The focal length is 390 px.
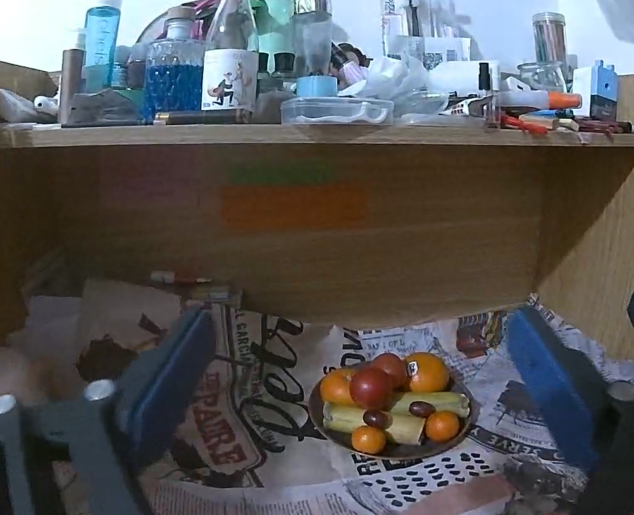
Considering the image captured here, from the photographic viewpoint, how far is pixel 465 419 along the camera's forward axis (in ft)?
1.310

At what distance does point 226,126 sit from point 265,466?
335 millimetres

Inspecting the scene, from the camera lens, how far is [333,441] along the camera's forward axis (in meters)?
0.385

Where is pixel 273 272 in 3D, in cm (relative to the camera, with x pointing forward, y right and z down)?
(56.1, -6.3, 2.2)

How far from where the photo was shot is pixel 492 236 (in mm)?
589

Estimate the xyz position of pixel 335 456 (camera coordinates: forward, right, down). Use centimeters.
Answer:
(38.8, 1.5, 22.0)

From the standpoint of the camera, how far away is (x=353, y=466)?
372mm

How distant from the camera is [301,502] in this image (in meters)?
0.326

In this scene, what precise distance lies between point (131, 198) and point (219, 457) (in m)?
0.354

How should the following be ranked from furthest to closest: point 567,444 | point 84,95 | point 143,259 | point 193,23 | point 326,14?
point 143,259 > point 326,14 > point 193,23 > point 84,95 > point 567,444

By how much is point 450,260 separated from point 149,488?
0.525 metres

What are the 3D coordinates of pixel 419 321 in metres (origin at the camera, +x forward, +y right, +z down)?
(0.618, 0.165, 0.108)

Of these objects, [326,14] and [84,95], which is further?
[326,14]

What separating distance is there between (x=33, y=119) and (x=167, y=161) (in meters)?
0.221

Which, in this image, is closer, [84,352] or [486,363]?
[84,352]

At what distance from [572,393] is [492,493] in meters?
0.329

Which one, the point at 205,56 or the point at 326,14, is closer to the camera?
the point at 205,56

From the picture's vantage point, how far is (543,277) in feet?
1.948

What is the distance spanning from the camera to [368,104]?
0.291 m

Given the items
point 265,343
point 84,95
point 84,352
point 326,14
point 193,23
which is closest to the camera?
point 84,95

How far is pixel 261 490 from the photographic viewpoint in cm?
33.9

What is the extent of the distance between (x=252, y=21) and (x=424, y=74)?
0.602 ft

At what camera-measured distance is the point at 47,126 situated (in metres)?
0.275
